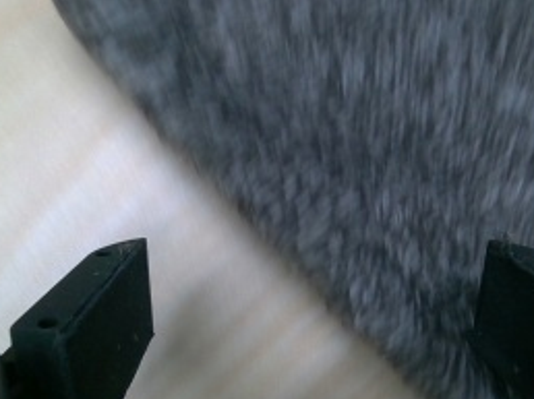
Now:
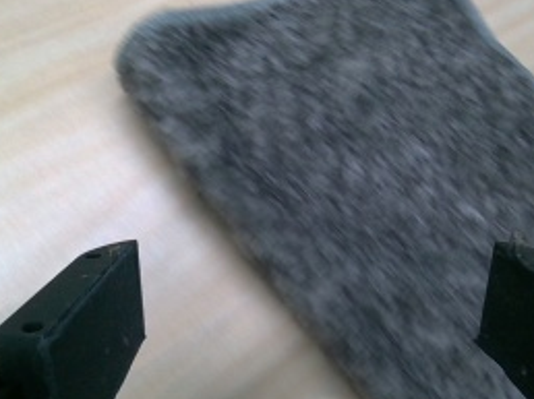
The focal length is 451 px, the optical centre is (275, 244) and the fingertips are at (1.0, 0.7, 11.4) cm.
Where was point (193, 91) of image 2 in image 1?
[137, 10]
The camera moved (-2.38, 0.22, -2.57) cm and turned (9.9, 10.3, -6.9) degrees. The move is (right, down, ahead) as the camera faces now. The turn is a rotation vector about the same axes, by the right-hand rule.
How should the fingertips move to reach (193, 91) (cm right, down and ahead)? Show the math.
Match in image 1: (137, 10)
Lens distortion: small
With the camera's turn undone = (137, 10) rotated by (-9.9, -10.3, 6.9) degrees = (82, 71)
Parallax in x = 82 - 193 = -111 px
Pixels from centre = 82 - 275 = -193 px
Depth = (focal length · move right - pixels from centre · move ahead) / parallax = (451 · (-2.38) - (-193) · (-2.57)) / (-111) = (-1073.38 - 496.01) / (-111) = -1569.39 / (-111) = 14.1 cm
Right of the camera = (x - centre x) · depth / focal length = (193 - 275) · 14.1 / 451 = -2.6 cm
Down from the camera = (y - centre y) · depth / focal length = (91 - 244) · 14.1 / 451 = -4.8 cm
Offset = (right, down, depth) - fingertips = (-2.6, -4.8, 14.1) - (1.0, 0.7, 11.4) = (-3.6, -5.5, 2.7) cm
Would closing now pinch that exact spot? no
